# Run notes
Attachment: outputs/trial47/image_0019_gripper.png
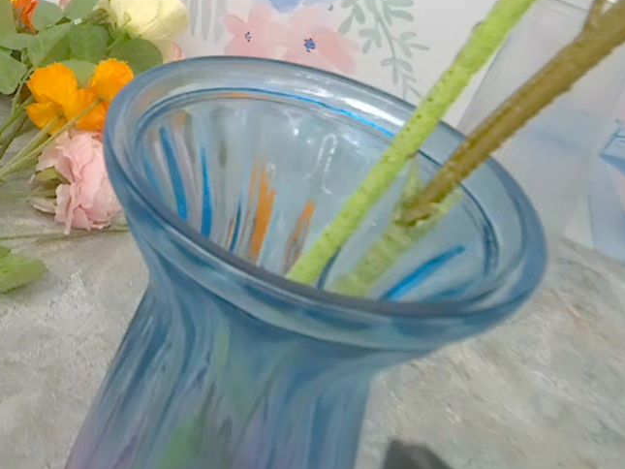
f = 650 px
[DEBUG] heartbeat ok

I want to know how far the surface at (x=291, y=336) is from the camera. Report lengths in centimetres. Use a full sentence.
The distance between the lens and the surface at (x=291, y=336) is 13.8 cm.
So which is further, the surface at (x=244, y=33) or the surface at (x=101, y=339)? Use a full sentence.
Depth comparison of the surface at (x=244, y=33) and the surface at (x=101, y=339): the farther is the surface at (x=244, y=33).
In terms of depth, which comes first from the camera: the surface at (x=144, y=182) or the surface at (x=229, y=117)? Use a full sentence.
When the surface at (x=144, y=182) and the surface at (x=229, y=117) are compared by distance to the camera, the closer is the surface at (x=144, y=182).
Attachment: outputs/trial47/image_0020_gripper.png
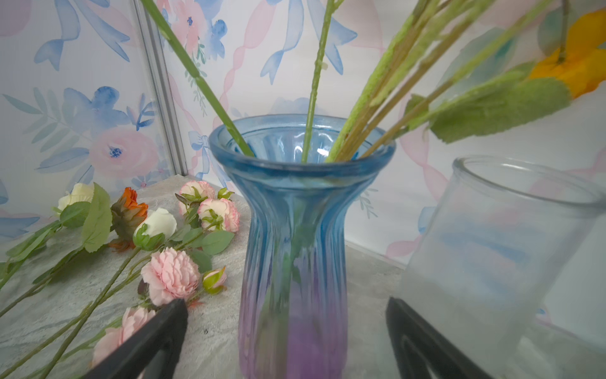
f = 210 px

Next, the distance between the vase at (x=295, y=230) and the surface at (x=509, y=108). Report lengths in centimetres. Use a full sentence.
The distance of the vase at (x=295, y=230) from the surface at (x=509, y=108) is about 11.4 cm.
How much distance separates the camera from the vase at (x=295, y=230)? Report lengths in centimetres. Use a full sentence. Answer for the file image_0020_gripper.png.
The vase at (x=295, y=230) appears at a camera distance of 12.0 cm.
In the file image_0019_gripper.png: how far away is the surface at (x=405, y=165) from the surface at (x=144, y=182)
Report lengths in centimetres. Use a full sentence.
The distance of the surface at (x=144, y=182) from the surface at (x=405, y=165) is about 7.1 cm.
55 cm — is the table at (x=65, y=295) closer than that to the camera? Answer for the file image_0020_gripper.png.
Yep
